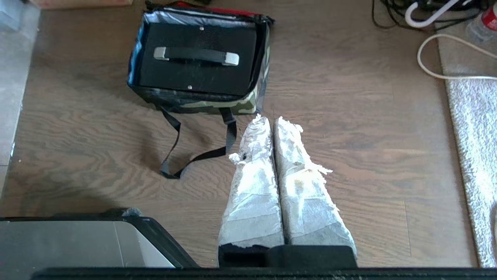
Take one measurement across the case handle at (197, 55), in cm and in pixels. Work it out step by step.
Physical span: about 20.1 cm
Endpoints: (153, 52), (239, 59)
Span in pixels = sqrt((239 - 153)^2 + (59 - 52)^2) = 86 px
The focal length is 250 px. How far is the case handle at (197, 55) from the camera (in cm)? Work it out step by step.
Distance = focal length * physical span / span in pixels = 250 * 20.1 / 86 = 58.4 cm
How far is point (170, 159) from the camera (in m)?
0.684
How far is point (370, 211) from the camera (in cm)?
62.0
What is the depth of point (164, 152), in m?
0.689
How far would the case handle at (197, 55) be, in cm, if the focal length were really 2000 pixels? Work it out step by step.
Distance = focal length * physical span / span in pixels = 2000 * 20.1 / 86 = 467.4 cm
